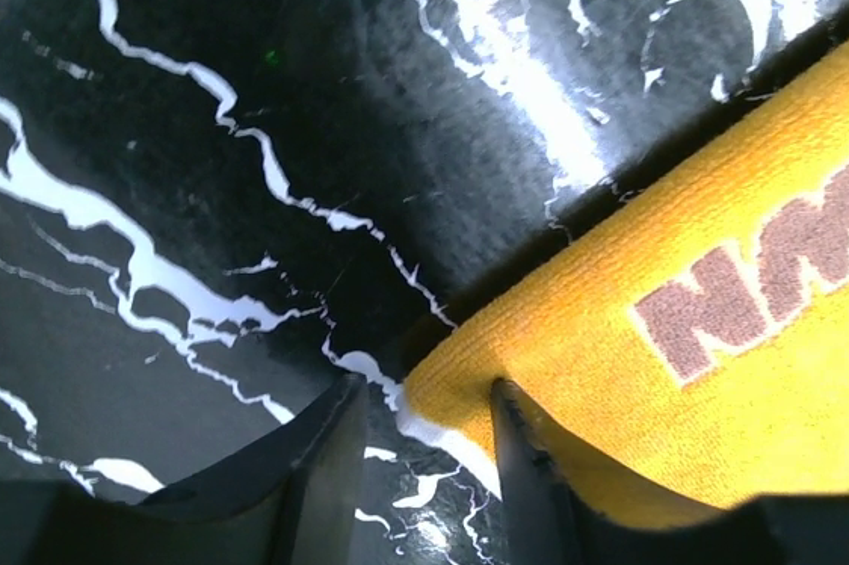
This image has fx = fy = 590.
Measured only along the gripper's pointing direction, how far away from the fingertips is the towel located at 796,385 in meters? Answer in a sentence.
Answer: I'd say 0.007 m.
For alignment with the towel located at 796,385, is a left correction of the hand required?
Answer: no
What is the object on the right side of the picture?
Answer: It is a yellow towel with brown lettering on it.
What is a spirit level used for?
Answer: A spirit level is used to check whether a surface is perfectly horizontal or vertical.
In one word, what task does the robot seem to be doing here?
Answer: Folding
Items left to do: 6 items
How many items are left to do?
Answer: There are 6 items left to do.
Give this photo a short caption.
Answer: Gripper at the corner of a yellow cloth
